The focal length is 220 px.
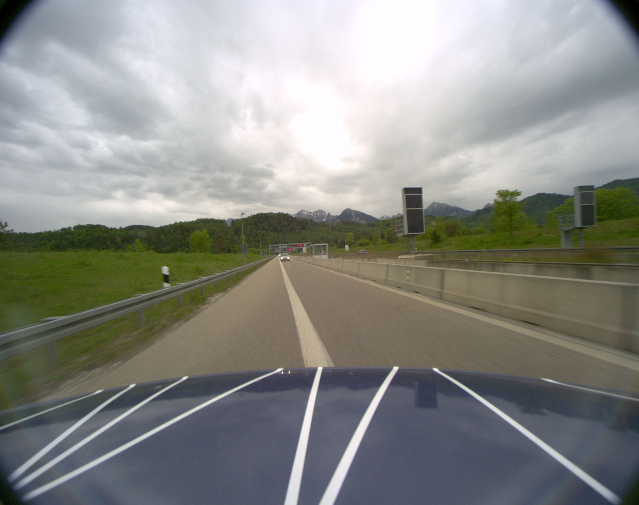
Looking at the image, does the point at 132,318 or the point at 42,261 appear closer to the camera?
the point at 132,318

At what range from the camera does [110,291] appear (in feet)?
33.1

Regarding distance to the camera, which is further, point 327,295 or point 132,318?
point 327,295

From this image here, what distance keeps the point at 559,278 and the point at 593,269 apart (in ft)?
2.51

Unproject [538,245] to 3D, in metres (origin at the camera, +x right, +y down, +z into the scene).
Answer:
(24.21, -1.06, 24.97)

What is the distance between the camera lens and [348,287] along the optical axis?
10280mm

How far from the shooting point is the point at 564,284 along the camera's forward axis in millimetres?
6774

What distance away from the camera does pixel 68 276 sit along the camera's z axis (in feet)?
35.6

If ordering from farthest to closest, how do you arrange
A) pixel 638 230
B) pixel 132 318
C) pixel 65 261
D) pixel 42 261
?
pixel 638 230
pixel 65 261
pixel 42 261
pixel 132 318

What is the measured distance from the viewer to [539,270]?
7.42 meters

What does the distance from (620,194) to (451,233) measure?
21549mm

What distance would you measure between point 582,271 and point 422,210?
30.1 feet

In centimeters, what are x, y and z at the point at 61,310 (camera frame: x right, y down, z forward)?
(-816, 174, 707)

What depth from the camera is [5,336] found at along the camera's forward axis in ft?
17.1

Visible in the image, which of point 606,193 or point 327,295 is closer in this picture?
point 327,295

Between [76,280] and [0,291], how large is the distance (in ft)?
9.38

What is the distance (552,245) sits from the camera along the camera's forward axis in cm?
2358

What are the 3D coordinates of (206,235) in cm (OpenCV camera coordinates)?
(-2665, -459, 5238)

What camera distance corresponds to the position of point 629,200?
2794 centimetres

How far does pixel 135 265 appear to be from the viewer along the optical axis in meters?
16.2

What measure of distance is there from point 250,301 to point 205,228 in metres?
49.8

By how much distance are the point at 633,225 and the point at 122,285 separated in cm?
4176

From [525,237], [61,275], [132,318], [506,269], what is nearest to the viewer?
[132,318]
